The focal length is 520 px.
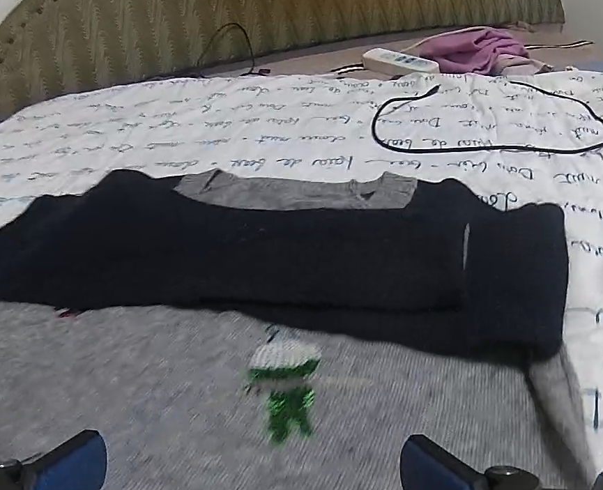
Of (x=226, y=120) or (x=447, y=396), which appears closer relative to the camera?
(x=447, y=396)

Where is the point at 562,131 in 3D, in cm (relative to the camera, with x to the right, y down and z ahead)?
(29.3, -13.5, 52.4)

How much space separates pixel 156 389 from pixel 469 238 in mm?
196

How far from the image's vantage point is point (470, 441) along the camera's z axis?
0.634ft

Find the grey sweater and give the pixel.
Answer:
(182, 442)

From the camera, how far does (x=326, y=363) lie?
244 millimetres

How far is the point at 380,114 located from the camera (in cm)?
59.8

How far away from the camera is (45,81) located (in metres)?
1.034

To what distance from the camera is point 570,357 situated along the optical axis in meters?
0.232

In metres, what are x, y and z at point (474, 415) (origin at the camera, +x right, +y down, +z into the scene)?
(0.075, 0.071, 0.205)

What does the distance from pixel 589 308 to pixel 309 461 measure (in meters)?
0.183

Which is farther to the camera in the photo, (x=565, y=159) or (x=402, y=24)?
(x=402, y=24)

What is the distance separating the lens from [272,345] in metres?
0.260

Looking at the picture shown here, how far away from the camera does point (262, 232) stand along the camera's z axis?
13.50 inches

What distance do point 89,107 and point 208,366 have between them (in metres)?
0.695

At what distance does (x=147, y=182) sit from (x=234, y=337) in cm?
16.9

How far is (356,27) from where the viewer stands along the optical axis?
1.410 meters

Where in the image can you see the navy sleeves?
(266,261)

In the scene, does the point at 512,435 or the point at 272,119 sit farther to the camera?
the point at 272,119
